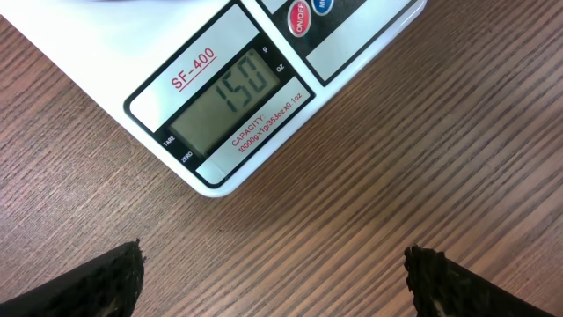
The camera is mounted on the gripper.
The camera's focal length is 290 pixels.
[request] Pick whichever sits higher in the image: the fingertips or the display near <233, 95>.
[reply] The display near <233, 95> is higher in the image.
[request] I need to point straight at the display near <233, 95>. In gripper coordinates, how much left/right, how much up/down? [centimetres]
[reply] Go 2.1 cm to the left and 4.1 cm up.
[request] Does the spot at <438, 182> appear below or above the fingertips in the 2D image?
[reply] In the 2D image, the spot at <438, 182> is above the fingertips.
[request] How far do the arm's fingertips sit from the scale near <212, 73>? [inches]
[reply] 3.3 in, roughly.
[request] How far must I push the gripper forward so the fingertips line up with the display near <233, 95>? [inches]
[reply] Still 2.3 in.
